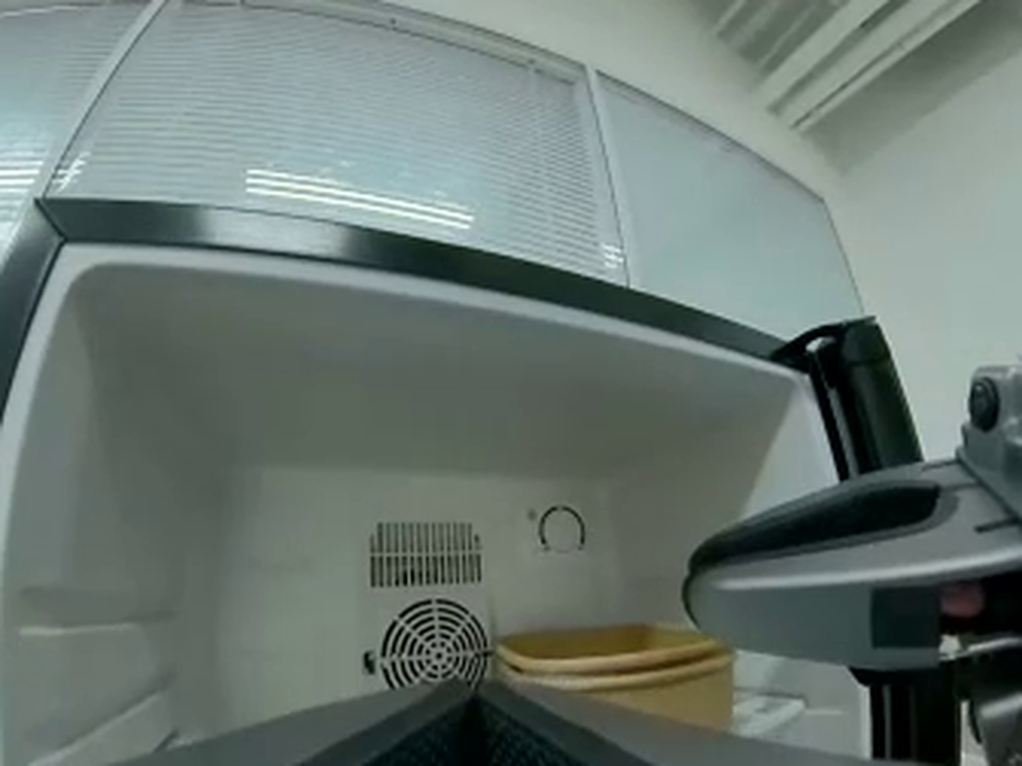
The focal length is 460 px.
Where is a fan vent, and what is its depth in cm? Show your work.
Location: (436, 639)
Edges: (380, 646), (486, 636)
Span in pixels = √((486 - 380)² + (646 - 636)²) = 106 px
Physical span ≈ 8.0 cm
Depth = focal length · physical span / span in pixels = 460 · 8.0 / 106 = 34.7 cm
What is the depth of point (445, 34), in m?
0.912
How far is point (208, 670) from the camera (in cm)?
26.7
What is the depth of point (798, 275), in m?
1.139
